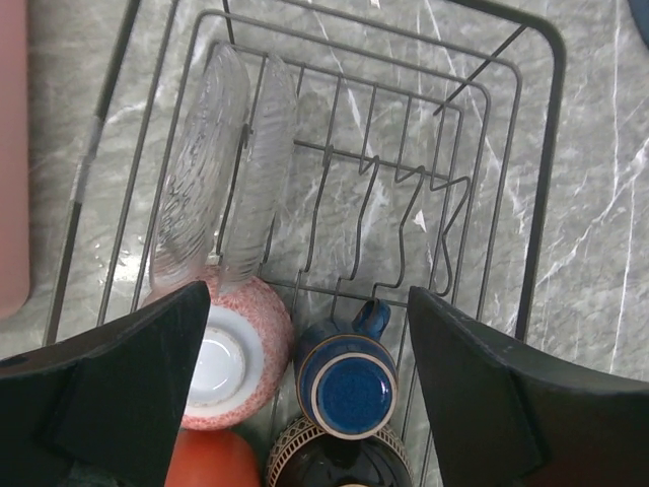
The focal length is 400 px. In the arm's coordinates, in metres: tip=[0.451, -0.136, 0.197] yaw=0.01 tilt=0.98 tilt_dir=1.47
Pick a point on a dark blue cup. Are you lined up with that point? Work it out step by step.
Dark blue cup: pixel (346, 372)
Where the gripper would land if it went straight down: (281, 286)
Offset right in the picture: about 0.032 m
Offset up in the picture: about -0.047 m
Picture right, in the arm's axes = (cos(yaw), sin(yaw)) = (cos(0.01), sin(0.01)) = (1.000, 0.010)
Picture up, in the arm's axes = (-sin(yaw), cos(yaw)) = (-0.010, 1.000)
Move = offset right * picture right + offset up * picture up = 0.032 * (1.000, 0.010) + (-0.047) * (-0.010, 1.000) = (0.032, -0.047) m
New position = tip + move = (0.451, -0.136) + (0.032, -0.047) = (0.483, -0.183) m
Length of the move = sqrt(0.032^2 + (-0.047)^2) = 0.057 m
Lined up (within 0.02 m)? 0.057 >= 0.02, so no
